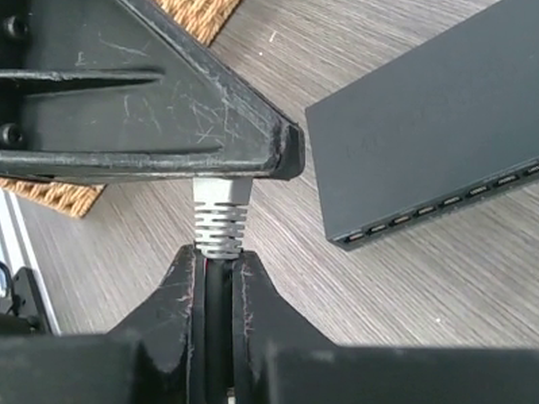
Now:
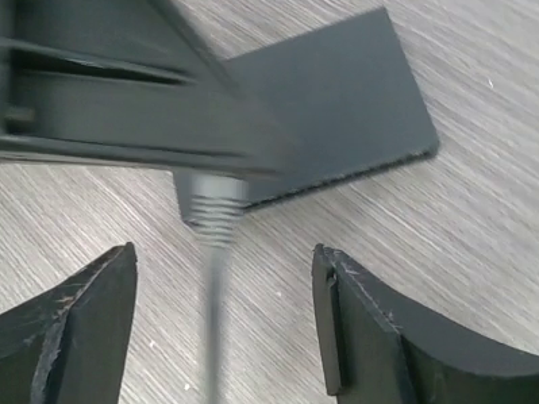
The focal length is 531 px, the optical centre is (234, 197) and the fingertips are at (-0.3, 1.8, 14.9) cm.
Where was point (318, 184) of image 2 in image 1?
[478, 190]
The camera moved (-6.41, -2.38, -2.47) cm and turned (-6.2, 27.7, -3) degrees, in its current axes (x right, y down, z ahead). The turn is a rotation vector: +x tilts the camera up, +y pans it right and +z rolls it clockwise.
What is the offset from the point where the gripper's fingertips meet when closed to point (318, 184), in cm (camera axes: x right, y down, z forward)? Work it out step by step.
Match in image 1: (478, 190)
Lens distortion: small
Without the rotation = (478, 190) rotated by (6.2, -27.7, 3) degrees = (208, 140)
Parallax in x = 208 − 318 = -110 px
Pixels from centre = 208 − 234 = -26 px
Depth = (focal length × move right − pixels from centre × move ahead) / parallax = (531 × (-6.41) − (-26) × (-2.47)) / (-110) = (-3403.71 − 64.22) / (-110) = -3467.93 / (-110) = 31.5 cm
Right of the camera = (x − centre x) × depth / focal length = (318 − 234) × 31.5 / 531 = 5.0 cm
Down from the camera = (y − centre y) × depth / focal length = (184 − 197) × 31.5 / 531 = -0.8 cm
From the fingertips = (right, down, depth) − fingertips = (5.0, -0.8, 31.5) − (-0.3, 1.8, 14.9) = (5.3, -2.6, 16.6) cm
Is that point where the fingertips would close? no
